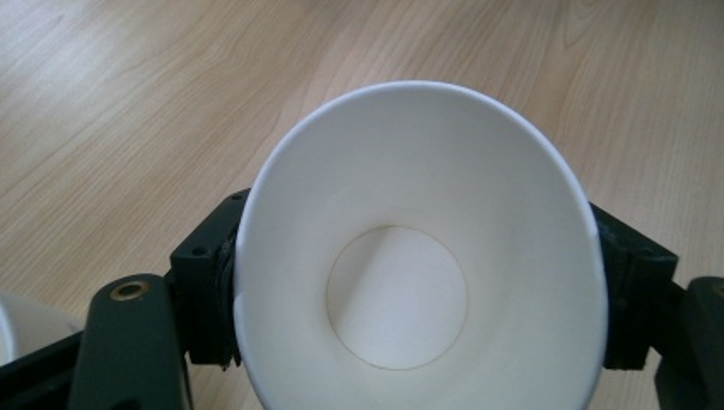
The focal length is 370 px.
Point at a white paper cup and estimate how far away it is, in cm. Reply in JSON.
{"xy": [420, 301], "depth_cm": 12.2}
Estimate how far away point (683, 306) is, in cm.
6.1
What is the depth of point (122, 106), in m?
0.201
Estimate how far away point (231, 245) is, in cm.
7.3
